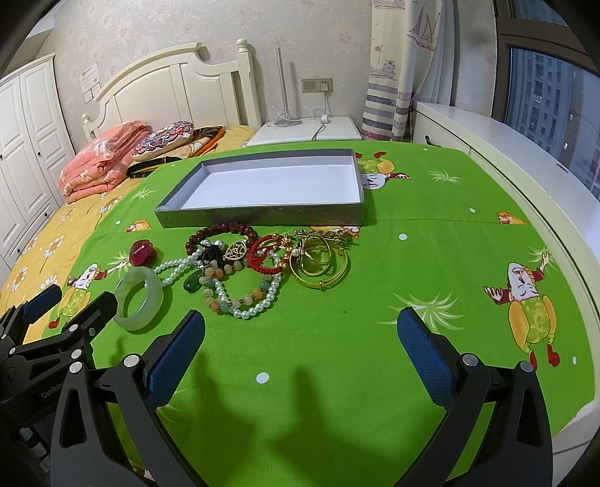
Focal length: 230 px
Q: the depth at pixel (286, 106)?
A: Maybe 45.2 inches.
Q: Tell me which of pixel (176, 168) and pixel (272, 248) is more distant from the lens.
A: It would be pixel (176, 168).
Q: How much distance separates the camera from pixel (140, 186)?
A: Maybe 17.6 inches.
Q: What's the distance between pixel (140, 186) and pixel (286, 106)?
A: It comes to 39.7 inches.
Q: How far away from the viewer does pixel (261, 431) sit?
A: Looks like 5.0 inches.
Q: What's the distance to pixel (224, 157) from the camera position?
A: 15.7 inches.
Q: What's the distance to pixel (160, 306) from the camera position?
A: The camera is 8.3 inches from pixel (160, 306).
